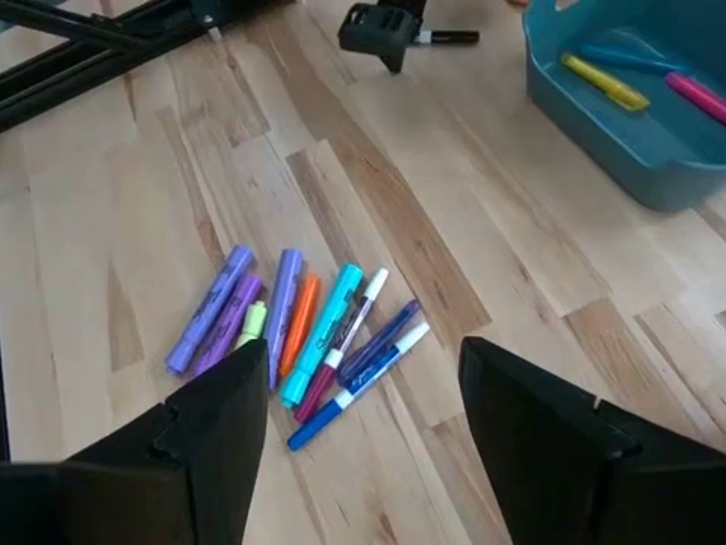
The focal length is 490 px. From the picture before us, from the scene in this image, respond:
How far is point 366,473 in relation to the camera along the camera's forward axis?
348 mm

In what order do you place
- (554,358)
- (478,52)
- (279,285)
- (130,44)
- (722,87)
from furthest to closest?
1. (130,44)
2. (478,52)
3. (722,87)
4. (279,285)
5. (554,358)

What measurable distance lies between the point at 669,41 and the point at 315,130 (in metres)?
0.33

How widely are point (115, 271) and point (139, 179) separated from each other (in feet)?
0.34

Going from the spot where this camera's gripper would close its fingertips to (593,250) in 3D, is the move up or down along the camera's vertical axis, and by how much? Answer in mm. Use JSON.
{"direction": "up", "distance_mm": 36}

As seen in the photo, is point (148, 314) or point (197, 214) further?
point (197, 214)

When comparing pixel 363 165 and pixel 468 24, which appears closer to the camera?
pixel 363 165

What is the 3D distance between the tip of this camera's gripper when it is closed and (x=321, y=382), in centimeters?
27.1

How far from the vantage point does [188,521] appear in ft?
0.19

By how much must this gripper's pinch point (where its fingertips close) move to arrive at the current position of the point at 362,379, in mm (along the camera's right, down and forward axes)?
(-3, 60, 256)

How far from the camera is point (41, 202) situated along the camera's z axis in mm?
496

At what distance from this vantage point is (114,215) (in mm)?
475

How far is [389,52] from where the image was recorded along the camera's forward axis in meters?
0.42

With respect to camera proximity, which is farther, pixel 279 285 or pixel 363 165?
pixel 363 165

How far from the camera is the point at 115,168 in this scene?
19.69 inches

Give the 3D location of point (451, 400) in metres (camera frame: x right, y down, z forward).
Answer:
(0.063, 0.093, 0.361)

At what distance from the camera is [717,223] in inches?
15.39

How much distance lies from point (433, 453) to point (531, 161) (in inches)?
10.15

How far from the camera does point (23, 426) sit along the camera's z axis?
39.4 centimetres

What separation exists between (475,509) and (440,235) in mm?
208

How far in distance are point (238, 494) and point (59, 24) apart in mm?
590

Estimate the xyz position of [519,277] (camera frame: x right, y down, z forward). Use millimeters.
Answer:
(121, 4, 393)

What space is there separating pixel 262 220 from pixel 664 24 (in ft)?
1.30

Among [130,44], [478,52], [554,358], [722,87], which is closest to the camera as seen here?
[554,358]

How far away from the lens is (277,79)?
1.705ft

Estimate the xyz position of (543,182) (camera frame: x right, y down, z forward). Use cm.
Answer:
(15.1, -7.6, 42.5)

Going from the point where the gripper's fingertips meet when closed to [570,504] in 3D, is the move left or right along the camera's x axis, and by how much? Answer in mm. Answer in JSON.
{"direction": "right", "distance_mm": 27}
